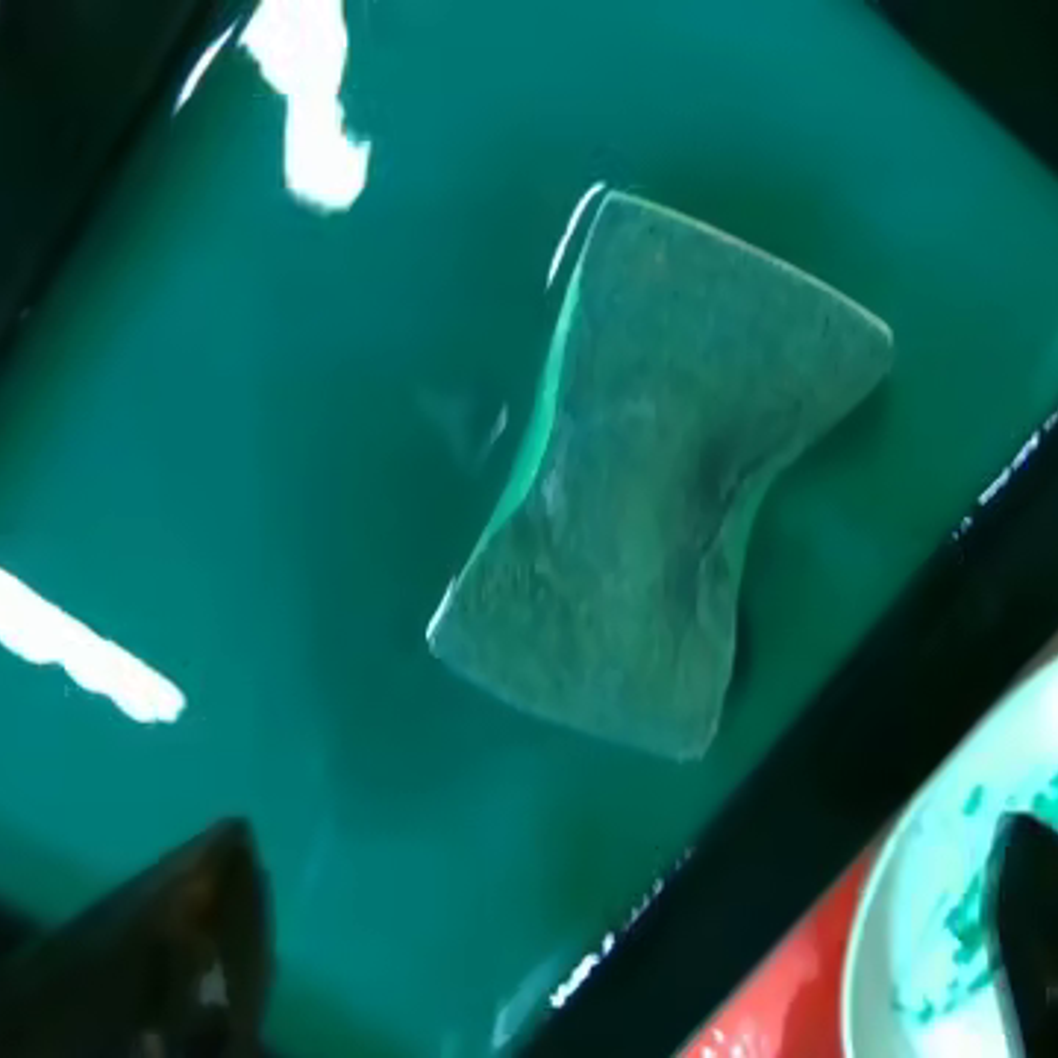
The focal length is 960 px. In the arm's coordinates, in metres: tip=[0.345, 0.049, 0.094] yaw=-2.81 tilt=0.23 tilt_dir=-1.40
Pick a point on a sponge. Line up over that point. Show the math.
Sponge: pixel (659, 468)
Spot straight below the gripper: (611, 626)
Gap right in the image ≈ 0.008 m
Gap up in the image ≈ 0.028 m
Image right, in the arm's axes = (cos(yaw), sin(yaw)) = (cos(-2.81), sin(-2.81)) = (-0.946, -0.326)
Image up, in the arm's axes = (-sin(yaw), cos(yaw)) = (0.326, -0.946)
Move = gap right · image right + gap up · image up = 0.008 · (-0.946, -0.326) + 0.028 · (0.326, -0.946) = (0.002, -0.029) m
New position = tip + move = (0.345, 0.049) + (0.002, -0.029) = (0.347, 0.020) m
Distance to move = √(0.002² + (-0.029)²) = 0.029 m
Lined up before the move (within 0.02 m)? 0.029 ≥ 0.02, so no
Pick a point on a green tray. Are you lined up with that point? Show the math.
Green tray: pixel (130, 383)
Spot straight below the gripper: (611, 626)
Gap right in the image ≈ -0.092 m
Gap up in the image ≈ 0.039 m
Image right, in the arm's axes = (cos(yaw), sin(yaw)) = (cos(-2.81), sin(-2.81)) = (-0.946, -0.326)
Image up, in the arm's axes = (-sin(yaw), cos(yaw)) = (0.326, -0.946)
Move = gap right · image right + gap up · image up = -0.092 · (-0.946, -0.326) + 0.039 · (0.326, -0.946) = (0.100, -0.007) m
New position = tip + move = (0.345, 0.049) + (0.100, -0.007) = (0.445, 0.042) m
Distance to move = √(0.100² + (-0.007)²) = 0.100 m
Lined up (within 0.02 m)? 0.100 ≥ 0.02, so no
